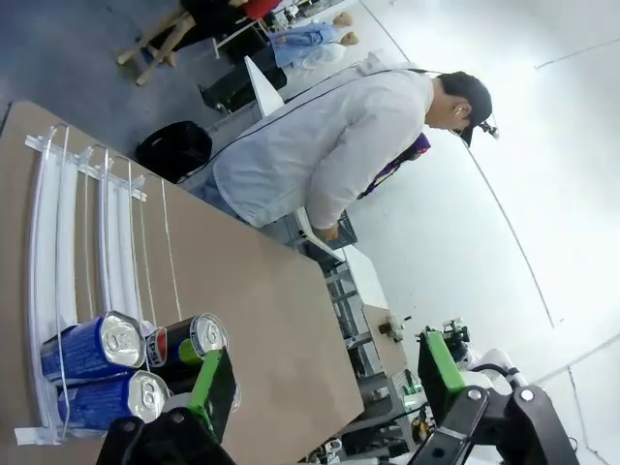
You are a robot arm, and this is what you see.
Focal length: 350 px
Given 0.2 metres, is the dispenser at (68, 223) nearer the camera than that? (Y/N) N
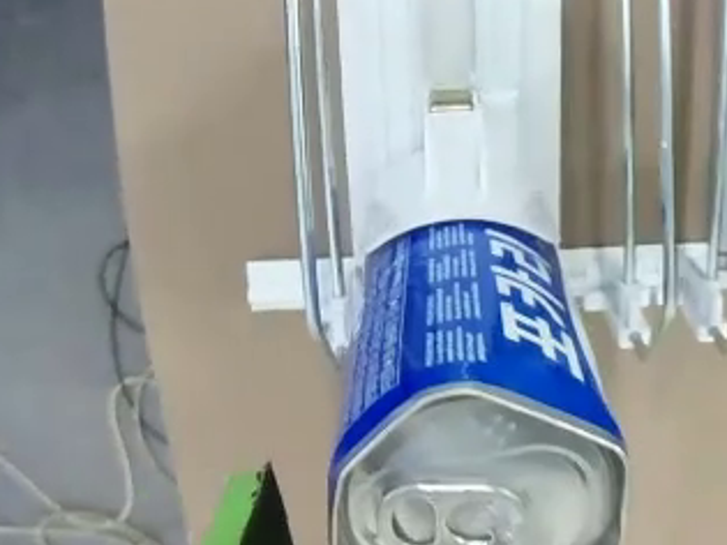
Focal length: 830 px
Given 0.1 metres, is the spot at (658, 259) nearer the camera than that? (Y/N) N
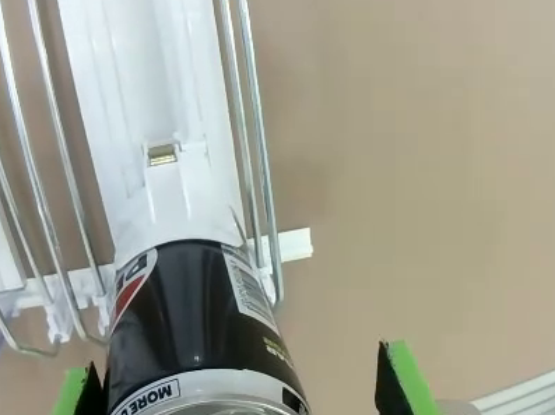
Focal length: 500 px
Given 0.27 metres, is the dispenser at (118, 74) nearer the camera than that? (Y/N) Y
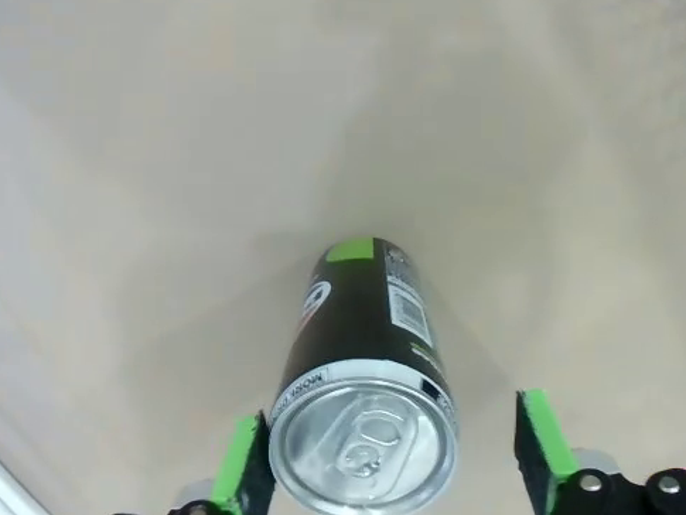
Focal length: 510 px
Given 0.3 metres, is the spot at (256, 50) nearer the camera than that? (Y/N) Y
